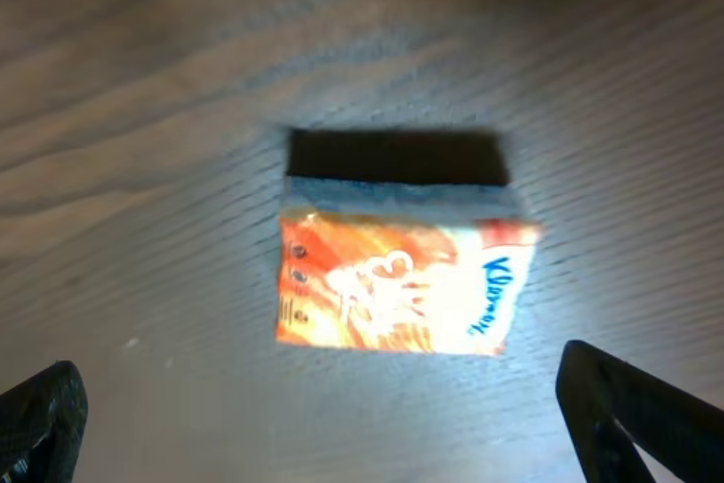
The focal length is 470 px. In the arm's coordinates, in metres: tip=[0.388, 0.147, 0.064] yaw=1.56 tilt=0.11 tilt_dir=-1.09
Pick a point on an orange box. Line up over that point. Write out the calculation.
Orange box: pixel (408, 284)
Going straight down, the gripper lands at: (326, 263)
Gap right in the picture ≈ 0.024 m
Gap up in the picture ≈ -0.006 m
Picture right, in the arm's axes = (cos(yaw), sin(yaw)) = (cos(1.56), sin(1.56)) = (0.011, 1.000)
Picture up, in the arm's axes = (-sin(yaw), cos(yaw)) = (-1.000, 0.011)
Move = gap right × picture right + gap up × picture up = 0.024 × (0.011, 1.000) + (-0.006) × (-1.000, 0.011) = (0.006, 0.024) m
New position = tip + move = (0.388, 0.147) + (0.006, 0.024) = (0.394, 0.171) m
Distance to move = √(0.006² + 0.024²) = 0.025 m
Lined up to begin with (within 0.02 m)? 0.025 ≥ 0.02, so no
